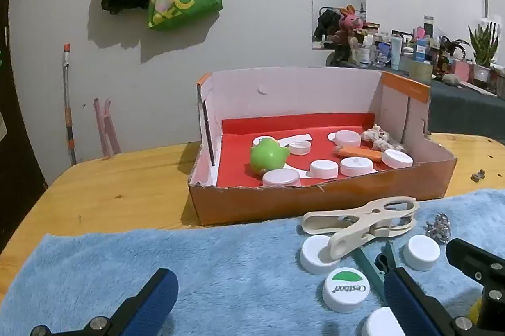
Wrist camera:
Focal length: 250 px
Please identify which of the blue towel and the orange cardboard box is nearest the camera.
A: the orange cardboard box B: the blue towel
B

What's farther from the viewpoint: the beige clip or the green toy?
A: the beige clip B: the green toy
B

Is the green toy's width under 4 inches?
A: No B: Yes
B

